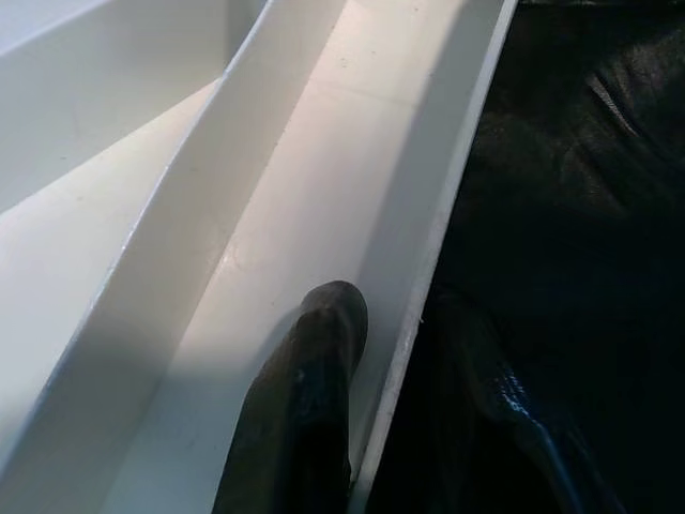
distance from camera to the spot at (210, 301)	12.2 cm.
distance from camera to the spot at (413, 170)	13.5 cm.
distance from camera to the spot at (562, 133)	12.8 cm.
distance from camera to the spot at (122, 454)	11.7 cm.
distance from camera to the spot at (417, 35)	16.6 cm.
